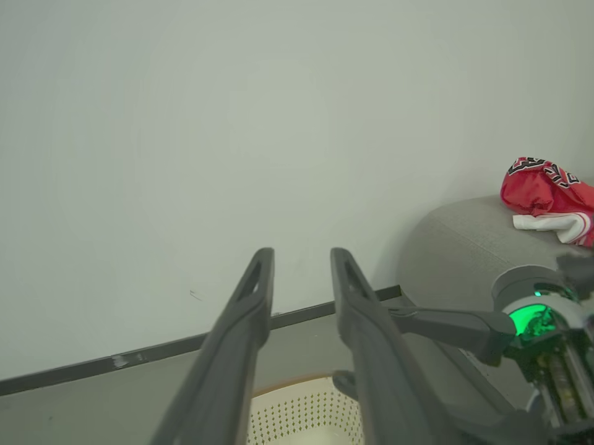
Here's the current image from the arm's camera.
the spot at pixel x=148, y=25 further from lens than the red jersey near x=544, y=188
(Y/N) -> N.
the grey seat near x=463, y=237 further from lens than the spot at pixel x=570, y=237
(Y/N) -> Y.
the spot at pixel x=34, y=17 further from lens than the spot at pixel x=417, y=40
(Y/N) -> N.
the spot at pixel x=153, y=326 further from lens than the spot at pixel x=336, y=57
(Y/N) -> Y.
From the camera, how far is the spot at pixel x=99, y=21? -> 41.4 cm.
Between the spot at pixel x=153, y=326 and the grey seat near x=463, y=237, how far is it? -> 69.4 cm.
